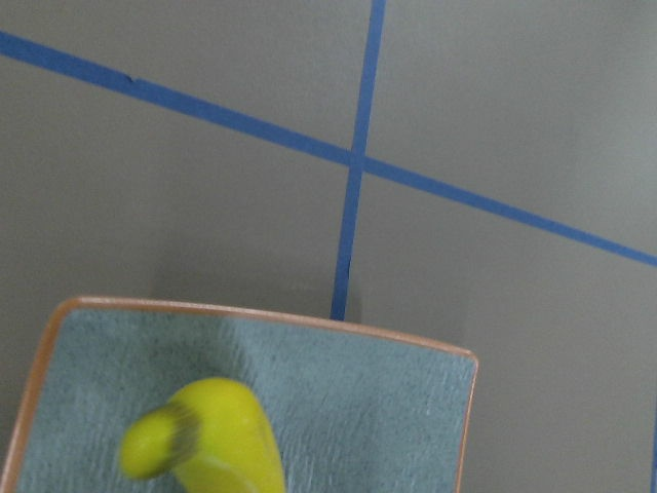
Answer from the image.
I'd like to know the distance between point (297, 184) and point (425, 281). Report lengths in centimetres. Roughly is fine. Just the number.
11
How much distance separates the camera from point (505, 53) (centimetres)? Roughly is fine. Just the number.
38
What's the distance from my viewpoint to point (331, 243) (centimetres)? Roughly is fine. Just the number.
30
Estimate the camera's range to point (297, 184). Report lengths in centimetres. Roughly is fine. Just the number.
29
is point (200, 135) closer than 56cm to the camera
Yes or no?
yes
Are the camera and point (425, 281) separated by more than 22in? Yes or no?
no
